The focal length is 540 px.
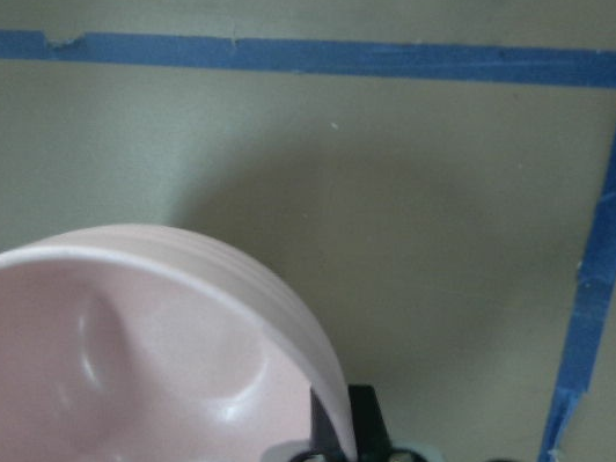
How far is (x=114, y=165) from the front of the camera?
0.637 feet

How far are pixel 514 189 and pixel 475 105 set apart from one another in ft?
0.091

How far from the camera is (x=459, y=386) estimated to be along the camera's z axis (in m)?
0.187

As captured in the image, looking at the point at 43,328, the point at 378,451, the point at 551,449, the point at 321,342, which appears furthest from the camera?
the point at 551,449

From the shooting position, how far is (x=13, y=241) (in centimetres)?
21.8

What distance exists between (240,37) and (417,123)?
0.202ft

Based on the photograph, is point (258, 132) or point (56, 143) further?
point (56, 143)

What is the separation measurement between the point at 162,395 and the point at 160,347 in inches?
0.69

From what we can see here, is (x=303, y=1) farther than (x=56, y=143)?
No

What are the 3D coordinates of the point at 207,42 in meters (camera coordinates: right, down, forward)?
(-0.032, -0.060, 0.171)

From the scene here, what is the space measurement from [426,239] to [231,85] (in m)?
0.080

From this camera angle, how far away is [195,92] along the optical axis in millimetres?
178

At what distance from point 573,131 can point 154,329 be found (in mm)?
144

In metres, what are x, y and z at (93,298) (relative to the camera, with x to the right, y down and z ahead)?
(-0.069, 0.022, 0.171)

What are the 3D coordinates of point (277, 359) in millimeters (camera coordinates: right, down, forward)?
(-10, 43, 180)

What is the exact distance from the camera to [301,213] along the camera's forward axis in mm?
181

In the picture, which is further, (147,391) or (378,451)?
(147,391)

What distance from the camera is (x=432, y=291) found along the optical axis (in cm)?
17.8

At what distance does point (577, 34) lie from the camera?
0.475 ft

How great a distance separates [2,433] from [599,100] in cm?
19.4

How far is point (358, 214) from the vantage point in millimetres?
176

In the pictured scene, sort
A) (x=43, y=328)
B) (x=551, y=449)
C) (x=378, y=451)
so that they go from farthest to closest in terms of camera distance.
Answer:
(x=551, y=449), (x=43, y=328), (x=378, y=451)

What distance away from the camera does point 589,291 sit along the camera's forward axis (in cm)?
16.5
